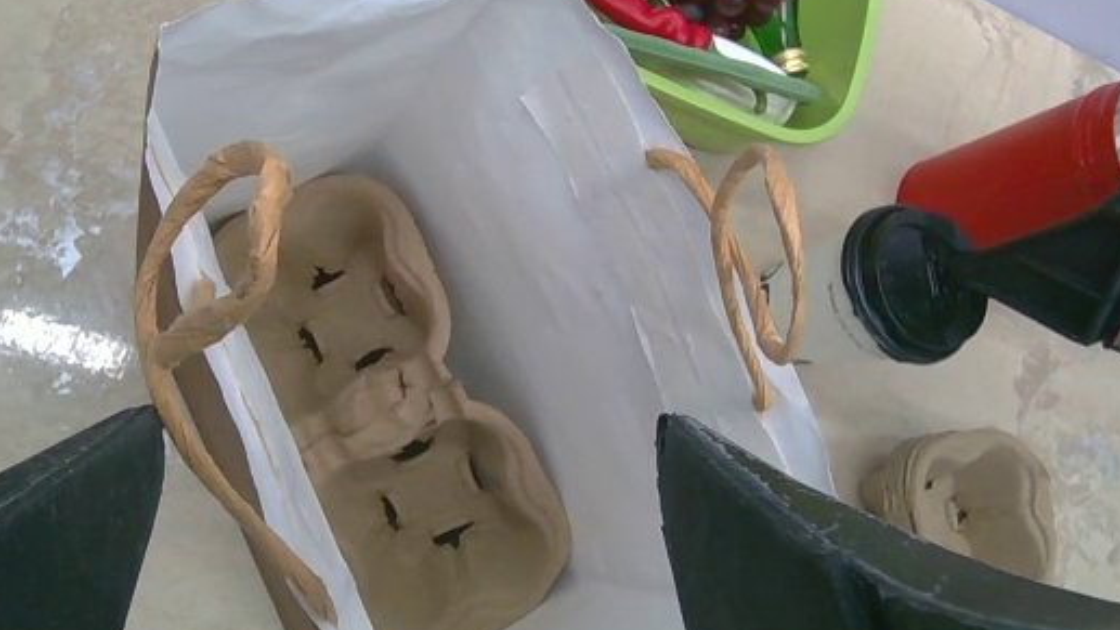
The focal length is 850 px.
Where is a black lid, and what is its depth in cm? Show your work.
Position in the image: (900, 247)
Edge pixels: (891, 206), (935, 363)
Apparent size = √((935 − 891)² + (363 − 206)²) = 163 px
Physical size ≈ 8.6 cm
Depth = focal length × physical size ÷ apparent size = 850 × 8.6 ÷ 163 = 44.8 cm
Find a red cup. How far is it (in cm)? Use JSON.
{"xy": [1043, 172], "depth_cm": 51.7}
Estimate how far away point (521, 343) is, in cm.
34.0
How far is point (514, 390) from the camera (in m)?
0.358
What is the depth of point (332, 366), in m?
0.394
